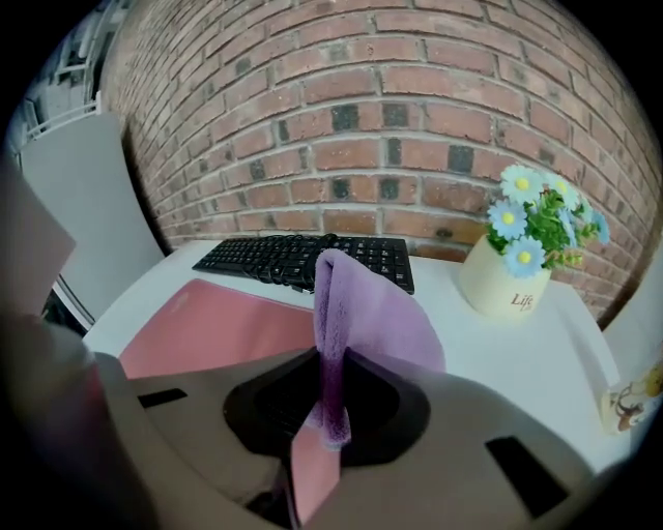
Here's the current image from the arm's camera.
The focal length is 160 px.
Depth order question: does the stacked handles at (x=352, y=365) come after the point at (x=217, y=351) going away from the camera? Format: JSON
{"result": null}

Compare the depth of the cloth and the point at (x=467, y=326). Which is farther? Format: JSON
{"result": "point at (x=467, y=326)"}

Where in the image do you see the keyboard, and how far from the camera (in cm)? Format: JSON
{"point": [300, 259], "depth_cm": 24.7}

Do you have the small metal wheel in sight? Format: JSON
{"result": false}

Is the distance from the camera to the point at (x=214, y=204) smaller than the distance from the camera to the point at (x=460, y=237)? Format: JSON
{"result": false}

